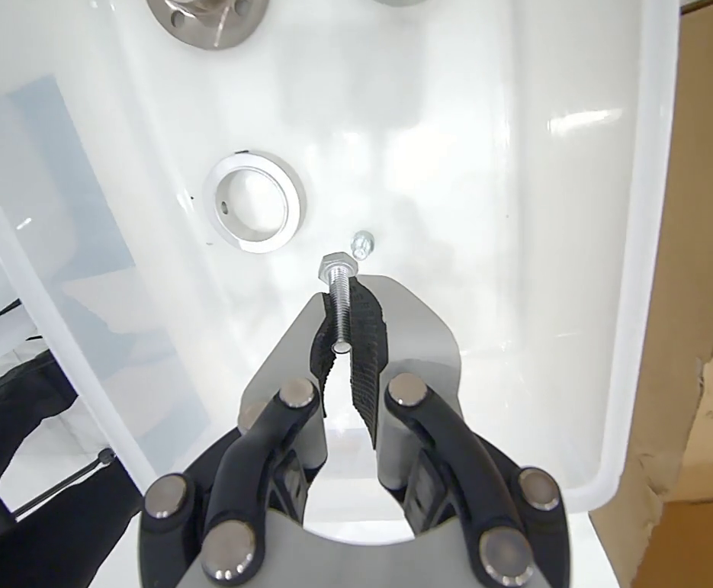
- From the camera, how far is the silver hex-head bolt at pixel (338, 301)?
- 127 millimeters
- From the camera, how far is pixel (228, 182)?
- 194 millimeters
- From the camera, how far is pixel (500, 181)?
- 177 millimeters
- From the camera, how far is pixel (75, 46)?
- 174 millimeters
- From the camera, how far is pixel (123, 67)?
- 176 millimeters
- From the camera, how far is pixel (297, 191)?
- 189 millimeters
